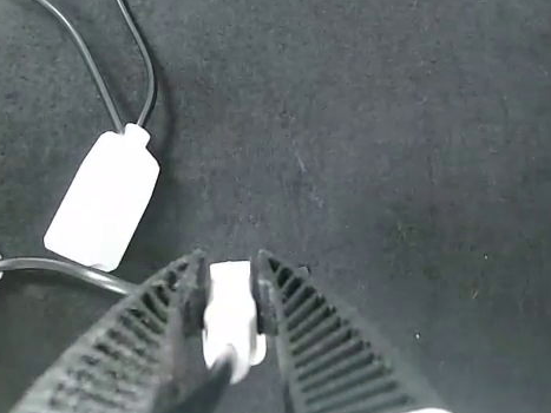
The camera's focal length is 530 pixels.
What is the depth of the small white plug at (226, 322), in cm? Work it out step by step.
Physical size ≈ 1.2 cm
Edge pixels: (203, 324), (256, 320)
Size in pixels = √((256 − 203)² + (324 − 320)²) = 53 px
Depth = focal length × physical size / size in pixels = 530 × 1.2 / 53 = 12.0 cm
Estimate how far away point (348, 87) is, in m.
0.229
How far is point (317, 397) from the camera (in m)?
0.086
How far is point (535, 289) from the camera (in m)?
0.208
